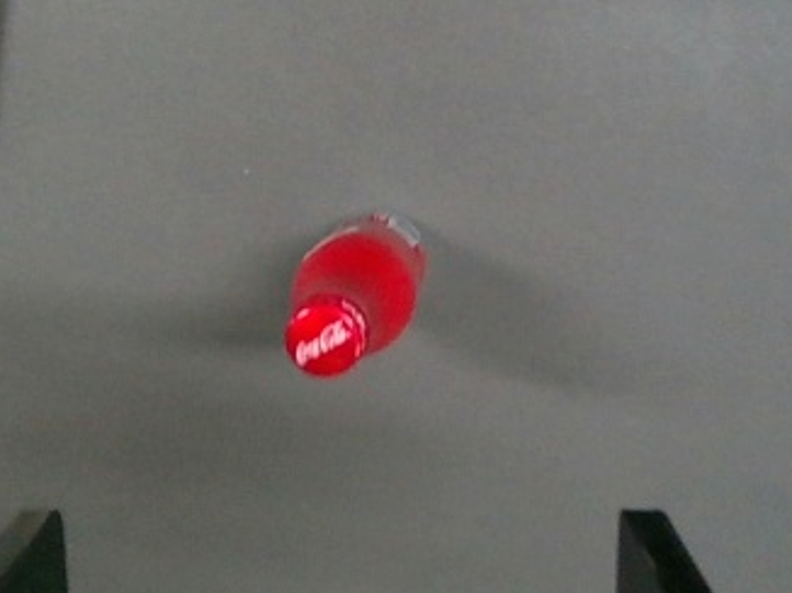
Question: What's the forward offset of the small red coke bottle from the fingertips along the tool axis?
Answer: 20 cm

